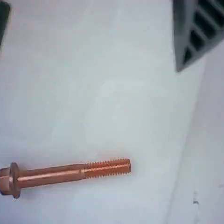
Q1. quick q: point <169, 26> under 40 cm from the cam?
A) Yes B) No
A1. A

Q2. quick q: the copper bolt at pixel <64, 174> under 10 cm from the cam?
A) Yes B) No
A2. B

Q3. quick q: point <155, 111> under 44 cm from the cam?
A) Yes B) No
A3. A

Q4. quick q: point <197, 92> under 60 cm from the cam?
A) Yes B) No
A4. A

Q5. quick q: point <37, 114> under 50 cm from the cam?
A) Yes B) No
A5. A

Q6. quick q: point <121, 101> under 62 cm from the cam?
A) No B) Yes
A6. B

